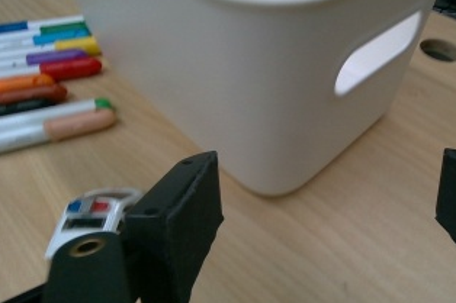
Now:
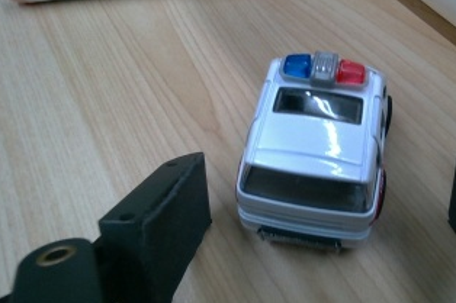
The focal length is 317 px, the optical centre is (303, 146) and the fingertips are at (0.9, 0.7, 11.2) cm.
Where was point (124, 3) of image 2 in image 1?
out of view
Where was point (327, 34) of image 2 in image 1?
[135, 164]
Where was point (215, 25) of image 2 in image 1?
[62, 168]
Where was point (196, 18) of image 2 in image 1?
[48, 165]
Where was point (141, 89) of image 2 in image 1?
[5, 219]
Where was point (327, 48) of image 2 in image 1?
[134, 175]
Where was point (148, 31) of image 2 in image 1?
[12, 178]
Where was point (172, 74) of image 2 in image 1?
[29, 207]
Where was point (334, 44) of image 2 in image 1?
[139, 171]
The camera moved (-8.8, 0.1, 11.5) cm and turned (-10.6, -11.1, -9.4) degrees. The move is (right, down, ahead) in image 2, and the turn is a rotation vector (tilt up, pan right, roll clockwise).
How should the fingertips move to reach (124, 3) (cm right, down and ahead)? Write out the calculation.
Same point in image 1: out of view, so can't triangulate
Estimated depth ≈ 15.3 cm
Right of the camera = (x - centre x) × depth / focal length = (124 - 303) × 15.3 / 317 = -8.6 cm
Down from the camera = (y - centre y) × depth / focal length = (3 - 146) × 15.3 / 317 = -6.9 cm
From the fingertips = (right, down, depth) - fingertips = (-8.6, -6.9, 15.3) - (0.9, 0.7, 11.2) = (-9.5, -7.6, 4.1) cm
Between the fingers? no
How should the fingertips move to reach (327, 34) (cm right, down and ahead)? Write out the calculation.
Same point in image 1: (135, 164)
Lens distortion: small
With the camera's turn undone = (135, 164) rotated by (10.6, 11.1, 9.4) degrees = (209, 85)
Shift in x = 209 - 327 = -118 px
Pixels from centre = 209 - 303 = -94 px
Depth = (focal length × move right - pixels from centre × move ahead) / shift = (317 × (-8.8) - (-94) × 11.5) / (-118) = (-2789.6 - (-1081)) / (-118) = -1708.6 / (-118) = 14.5 cm
Right of the camera = (x - centre x) × depth / focal length = (327 - 303) × 14.5 / 317 = 1.1 cm
Down from the camera = (y - centre y) × depth / focal length = (34 - 146) × 14.5 / 317 = -5.1 cm
From the fingertips = (right, down, depth) - fingertips = (1.1, -5.1, 14.5) - (0.9, 0.7, 11.2) = (0.2, -5.8, 3.3) cm
Between the fingers? no
